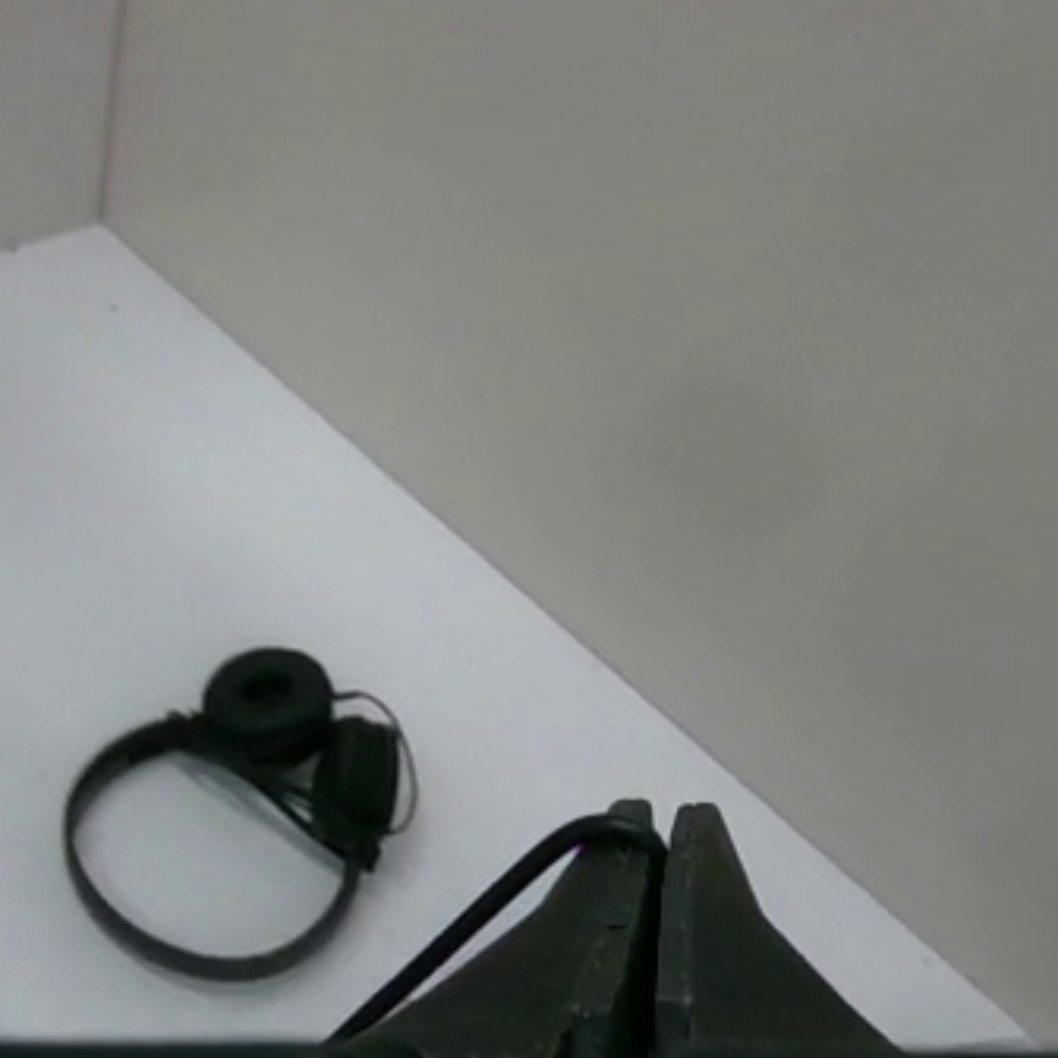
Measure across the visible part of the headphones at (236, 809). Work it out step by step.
Actual size ≈ 17.1 cm
Edges: (138, 958), (327, 672)
Apparent size = √((327 - 138)² + (958 - 672)²) = 343 px
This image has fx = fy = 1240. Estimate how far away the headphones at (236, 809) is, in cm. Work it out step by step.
Depth = focal length · actual size / apparent size = 1240 · 17.1 / 343 = 61.8 cm
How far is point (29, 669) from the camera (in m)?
0.649
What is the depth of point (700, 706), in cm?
80.1
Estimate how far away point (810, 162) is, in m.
0.573
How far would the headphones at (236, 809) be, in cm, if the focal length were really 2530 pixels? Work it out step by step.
Depth = focal length · actual size / apparent size = 2530 · 17.1 / 343 = 126.1 cm
